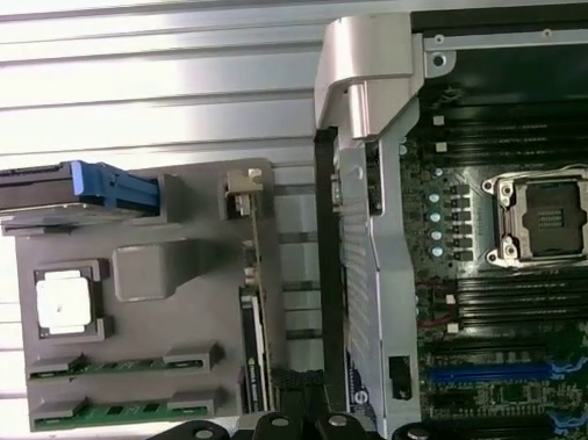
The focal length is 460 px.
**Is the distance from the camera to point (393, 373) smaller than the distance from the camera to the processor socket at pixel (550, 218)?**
yep

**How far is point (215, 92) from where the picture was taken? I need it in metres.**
0.377 metres

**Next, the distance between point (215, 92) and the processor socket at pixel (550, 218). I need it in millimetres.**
285 millimetres

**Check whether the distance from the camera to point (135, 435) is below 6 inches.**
nope

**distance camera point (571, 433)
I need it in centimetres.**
36.1 centimetres

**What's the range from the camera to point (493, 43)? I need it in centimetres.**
21.4 centimetres

